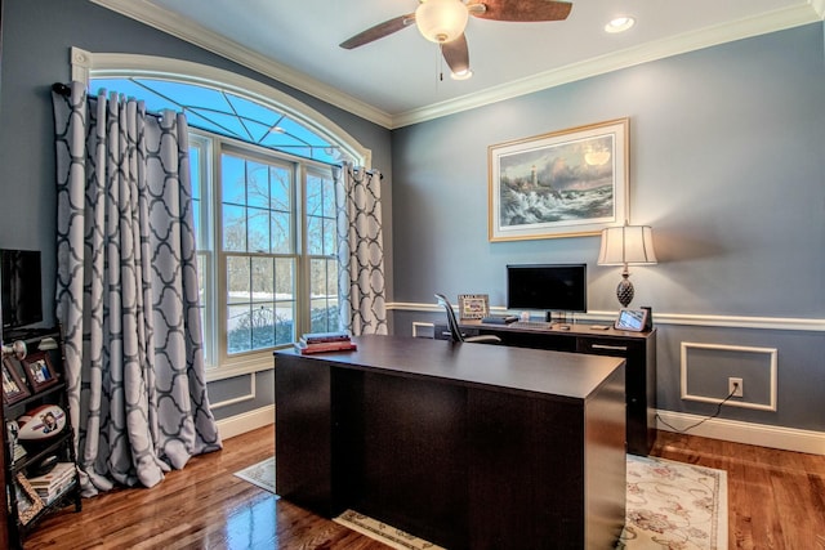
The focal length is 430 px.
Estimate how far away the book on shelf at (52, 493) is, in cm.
210.4
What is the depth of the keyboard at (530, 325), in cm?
340.4
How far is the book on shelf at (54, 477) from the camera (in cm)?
213.6
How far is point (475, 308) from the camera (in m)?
3.805
